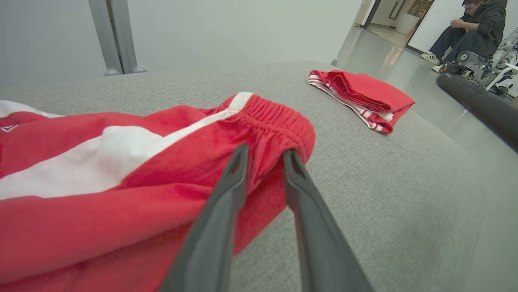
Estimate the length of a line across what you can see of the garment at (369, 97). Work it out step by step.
True size ≈ 15.5 cm
Edge pixels: (332, 70), (398, 119)
Size in the image = √((398 − 332)² + (119 − 70)²) = 82 px
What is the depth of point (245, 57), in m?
0.751
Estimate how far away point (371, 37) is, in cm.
335.0
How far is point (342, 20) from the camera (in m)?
0.906
